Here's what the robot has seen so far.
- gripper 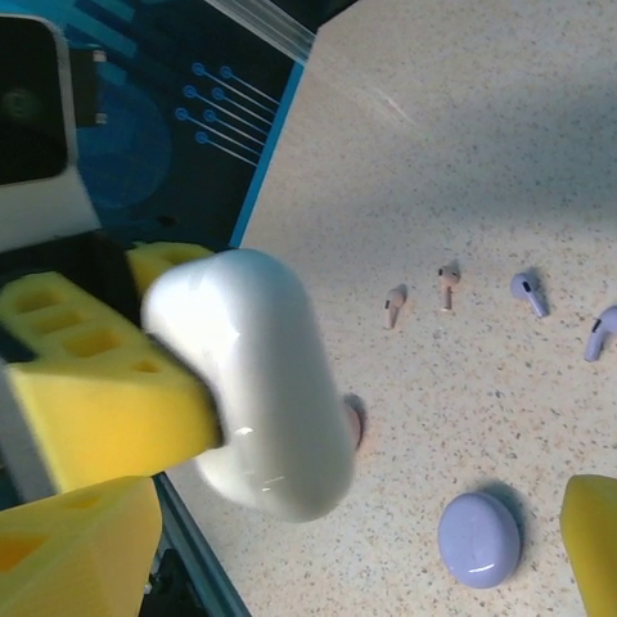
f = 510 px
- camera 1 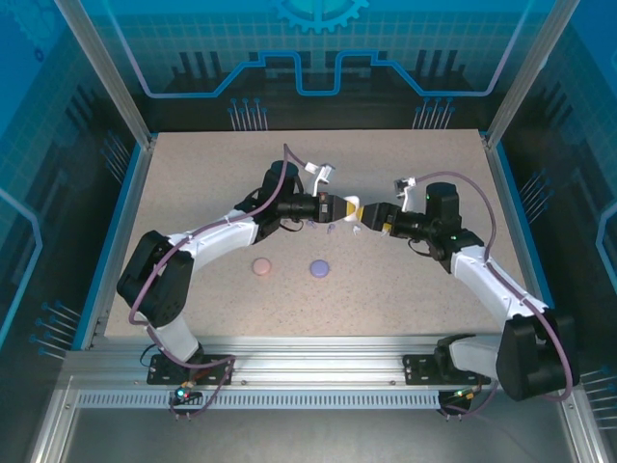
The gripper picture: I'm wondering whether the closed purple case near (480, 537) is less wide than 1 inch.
No

